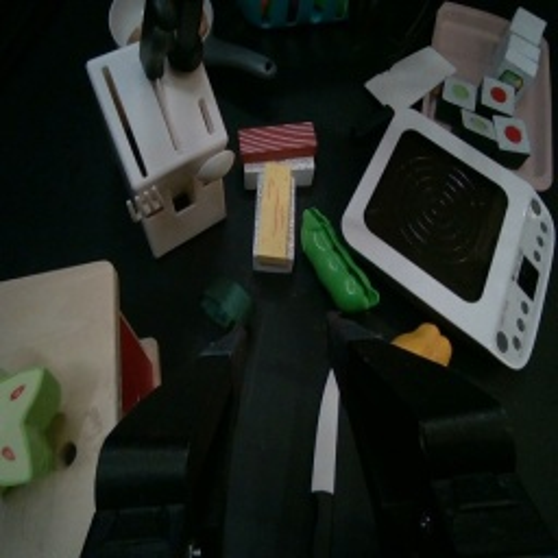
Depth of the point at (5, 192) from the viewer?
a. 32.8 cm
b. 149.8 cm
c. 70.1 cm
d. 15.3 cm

a. 32.8 cm

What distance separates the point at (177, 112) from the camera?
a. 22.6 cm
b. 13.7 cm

a. 22.6 cm

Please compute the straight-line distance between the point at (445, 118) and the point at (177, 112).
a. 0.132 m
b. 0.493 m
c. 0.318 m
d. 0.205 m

c. 0.318 m

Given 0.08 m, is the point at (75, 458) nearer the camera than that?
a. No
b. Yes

a. No

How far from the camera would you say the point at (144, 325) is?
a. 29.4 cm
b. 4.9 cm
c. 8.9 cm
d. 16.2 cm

a. 29.4 cm

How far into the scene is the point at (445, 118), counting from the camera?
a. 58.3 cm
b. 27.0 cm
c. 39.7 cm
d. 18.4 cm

c. 39.7 cm

